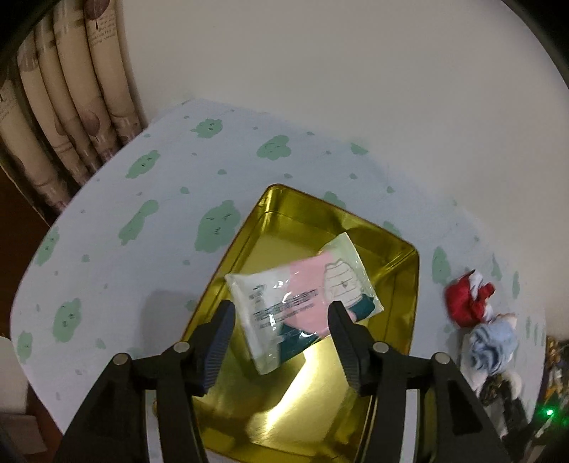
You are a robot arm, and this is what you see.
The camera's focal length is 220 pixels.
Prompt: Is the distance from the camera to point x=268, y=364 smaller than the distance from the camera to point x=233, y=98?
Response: yep

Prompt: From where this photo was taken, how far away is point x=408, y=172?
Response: Looks like 32.2 cm.

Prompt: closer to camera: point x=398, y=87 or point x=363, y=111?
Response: Point x=398, y=87 is closer.

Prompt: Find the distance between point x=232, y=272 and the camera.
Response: It's roughly 20.1 cm from the lens.

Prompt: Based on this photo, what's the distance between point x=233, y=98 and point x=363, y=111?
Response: Close to 24.8 cm.

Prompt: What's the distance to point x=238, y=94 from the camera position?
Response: It's roughly 34.3 cm from the lens.

